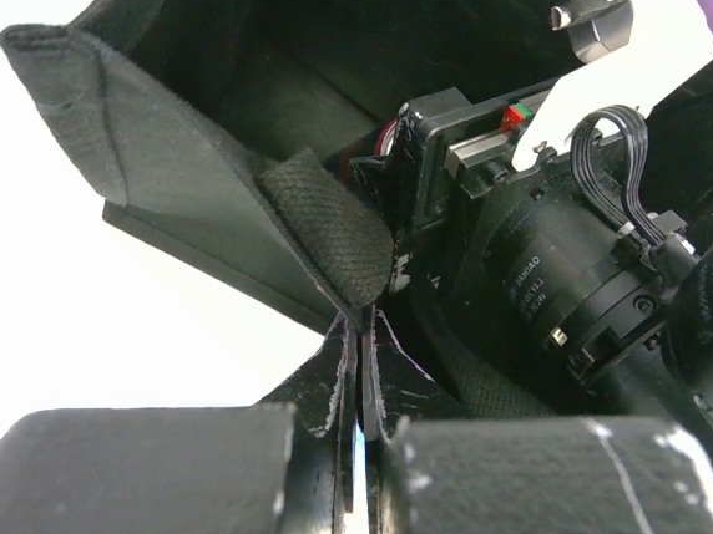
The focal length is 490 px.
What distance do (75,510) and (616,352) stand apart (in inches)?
5.82

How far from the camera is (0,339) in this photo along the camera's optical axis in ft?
1.08

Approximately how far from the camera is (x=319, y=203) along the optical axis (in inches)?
4.92

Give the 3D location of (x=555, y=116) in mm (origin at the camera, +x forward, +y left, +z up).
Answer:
(149, -62, 47)

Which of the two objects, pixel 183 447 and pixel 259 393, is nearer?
pixel 183 447

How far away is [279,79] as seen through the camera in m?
0.34

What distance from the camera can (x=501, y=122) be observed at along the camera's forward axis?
16.2 centimetres

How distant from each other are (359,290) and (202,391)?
0.903 ft

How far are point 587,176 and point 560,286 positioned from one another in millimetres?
39

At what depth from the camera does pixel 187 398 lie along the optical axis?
357 mm

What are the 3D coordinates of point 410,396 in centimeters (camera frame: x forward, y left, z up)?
(8.3, -0.9, -2.2)

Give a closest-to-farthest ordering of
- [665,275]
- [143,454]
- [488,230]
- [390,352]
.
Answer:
[143,454] < [390,352] < [665,275] < [488,230]

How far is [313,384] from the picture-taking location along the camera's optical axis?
90 millimetres

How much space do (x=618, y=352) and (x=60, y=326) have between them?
0.35 meters

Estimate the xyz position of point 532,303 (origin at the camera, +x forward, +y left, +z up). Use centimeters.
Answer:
(16.5, -6.0, -1.2)

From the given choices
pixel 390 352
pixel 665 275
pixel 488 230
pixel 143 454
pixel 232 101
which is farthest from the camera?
pixel 232 101

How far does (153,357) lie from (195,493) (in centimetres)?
35.4

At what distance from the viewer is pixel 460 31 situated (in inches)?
10.35

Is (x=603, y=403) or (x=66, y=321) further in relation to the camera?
(x=66, y=321)

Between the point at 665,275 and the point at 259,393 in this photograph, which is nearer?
the point at 665,275

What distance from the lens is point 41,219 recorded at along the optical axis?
346 mm

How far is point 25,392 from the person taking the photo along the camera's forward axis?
1.082 ft

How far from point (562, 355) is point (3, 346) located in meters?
0.35
